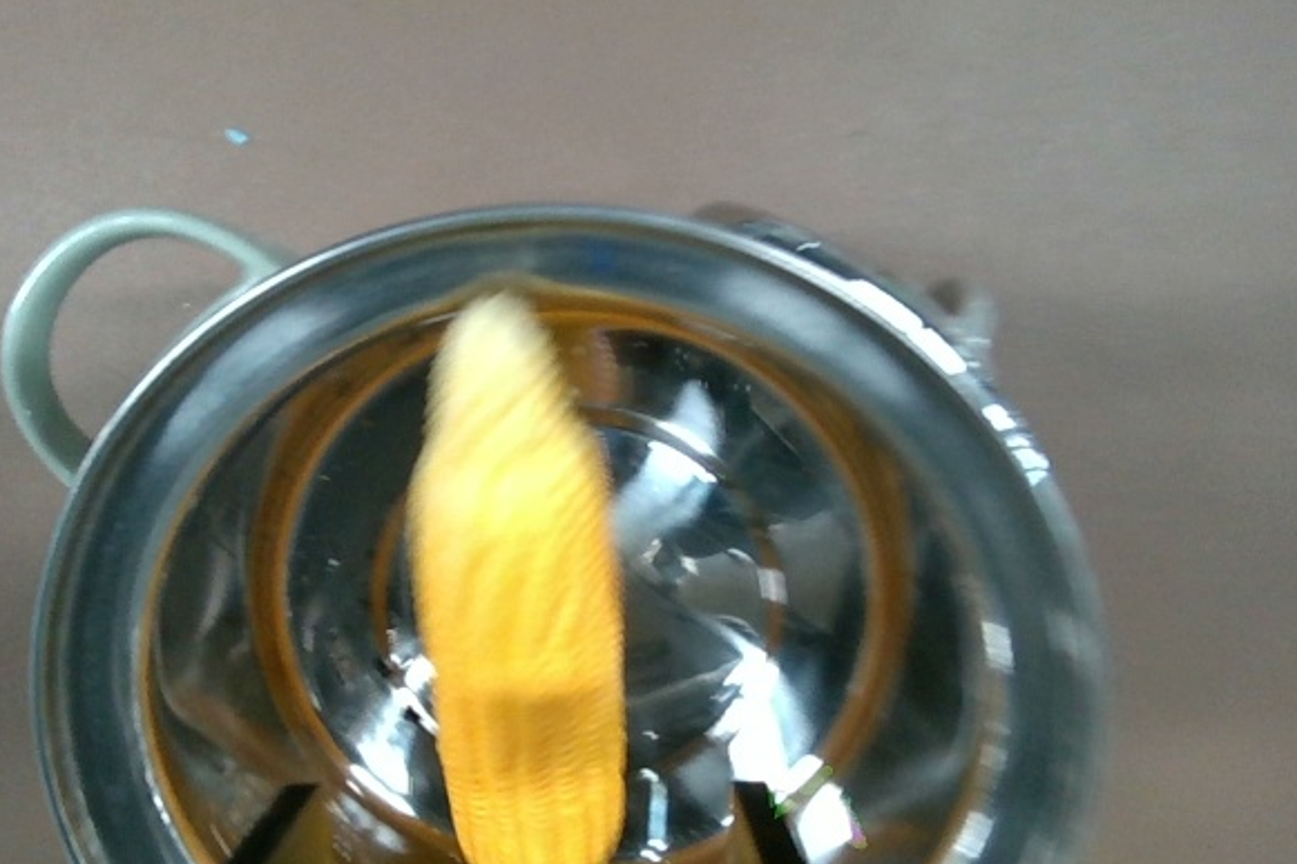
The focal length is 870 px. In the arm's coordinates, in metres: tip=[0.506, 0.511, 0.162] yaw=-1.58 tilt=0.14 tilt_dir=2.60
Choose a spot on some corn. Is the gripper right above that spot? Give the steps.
Corn: at (510, 536)
Spot straight below the gripper: (552, 709)
Error right in the picture ~ -0.006 m
Error up in the picture ~ 0.045 m
Picture right, in the arm's axes = (cos(yaw), sin(yaw)) = (cos(-1.58), sin(-1.58)) = (-0.009, -1.000)
Picture up, in the arm's axes = (-sin(yaw), cos(yaw)) = (1.000, -0.009)
Move = error right * picture right + error up * picture up = -0.006 * (-0.009, -1.000) + 0.045 * (1.000, -0.009) = (0.045, 0.006) m
New position = tip + move = (0.506, 0.511) + (0.045, 0.006) = (0.551, 0.517) m
Distance to move = sqrt(0.045**2 + 0.006**2) = 0.045 m
Lined up (within 0.02 m)? 0.045 >= 0.02, so no
